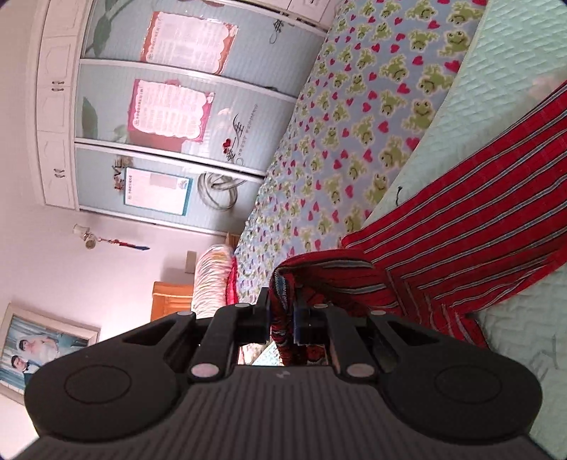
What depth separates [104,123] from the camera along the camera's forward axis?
155.4cm

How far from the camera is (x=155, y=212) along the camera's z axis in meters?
2.141

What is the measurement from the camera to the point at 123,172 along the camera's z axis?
185.1 cm

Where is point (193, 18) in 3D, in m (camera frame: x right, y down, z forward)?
(-0.609, -1.411, 1.249)

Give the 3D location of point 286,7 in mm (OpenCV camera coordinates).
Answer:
(3, -1496, 1291)

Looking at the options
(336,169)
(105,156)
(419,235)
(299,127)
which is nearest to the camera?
(419,235)

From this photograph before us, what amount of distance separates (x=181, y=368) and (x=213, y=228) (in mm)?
2349

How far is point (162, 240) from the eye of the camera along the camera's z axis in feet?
7.146

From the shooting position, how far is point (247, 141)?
6.180 ft

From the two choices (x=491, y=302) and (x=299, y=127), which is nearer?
(x=491, y=302)

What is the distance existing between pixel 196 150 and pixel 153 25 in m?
1.031

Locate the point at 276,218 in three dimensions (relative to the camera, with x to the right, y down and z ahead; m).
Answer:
(-0.037, -0.056, 1.001)

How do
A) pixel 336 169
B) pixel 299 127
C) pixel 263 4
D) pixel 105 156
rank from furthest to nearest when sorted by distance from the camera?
pixel 105 156
pixel 263 4
pixel 299 127
pixel 336 169

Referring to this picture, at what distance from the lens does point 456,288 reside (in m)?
0.290

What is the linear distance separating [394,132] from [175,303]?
1.665 m

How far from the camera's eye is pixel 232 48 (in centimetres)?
144.2

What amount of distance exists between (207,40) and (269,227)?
1.372 m

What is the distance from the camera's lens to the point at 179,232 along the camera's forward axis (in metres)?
2.323

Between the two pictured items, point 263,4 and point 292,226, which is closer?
point 292,226

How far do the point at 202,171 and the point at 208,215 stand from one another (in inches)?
16.58

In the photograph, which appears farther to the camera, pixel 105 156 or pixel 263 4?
pixel 105 156

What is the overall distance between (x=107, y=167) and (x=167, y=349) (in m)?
2.308

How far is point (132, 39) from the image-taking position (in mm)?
1229
